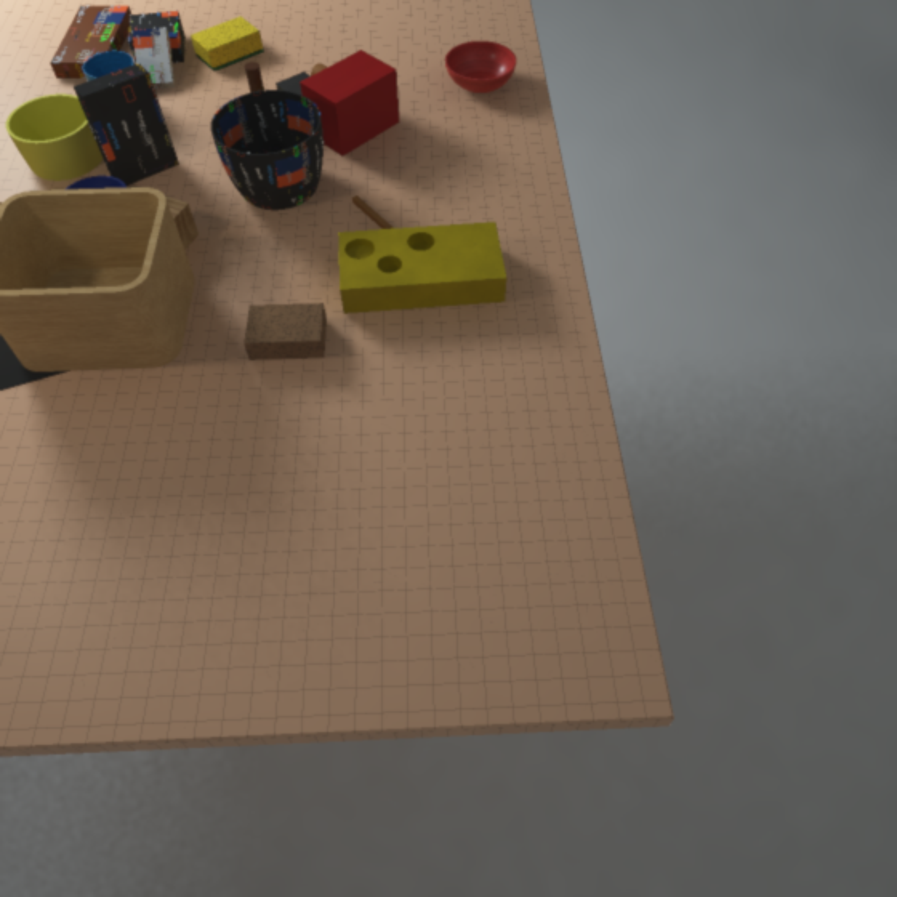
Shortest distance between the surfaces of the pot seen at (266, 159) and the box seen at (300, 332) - 0.202 m
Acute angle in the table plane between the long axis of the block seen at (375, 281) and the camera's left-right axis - 6 deg
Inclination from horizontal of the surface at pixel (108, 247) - 90 deg
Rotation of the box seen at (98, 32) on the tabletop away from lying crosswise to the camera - 89 deg
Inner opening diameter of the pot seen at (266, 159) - 0.144 m
